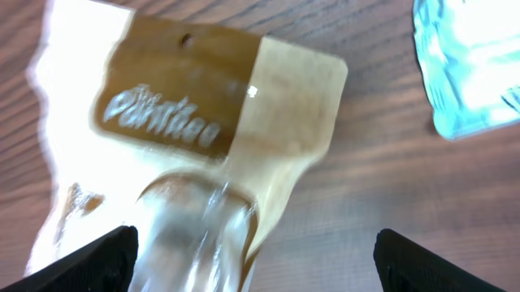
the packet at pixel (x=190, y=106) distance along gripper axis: 6.8 cm
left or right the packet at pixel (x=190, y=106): left
